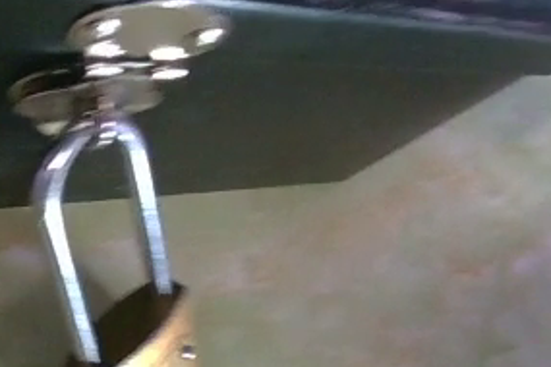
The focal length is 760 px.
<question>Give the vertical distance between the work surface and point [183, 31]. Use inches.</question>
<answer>3.1</answer>
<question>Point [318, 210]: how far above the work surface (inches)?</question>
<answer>0.0</answer>
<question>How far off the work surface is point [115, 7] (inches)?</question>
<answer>3.2</answer>
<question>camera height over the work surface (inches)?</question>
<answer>6.0</answer>
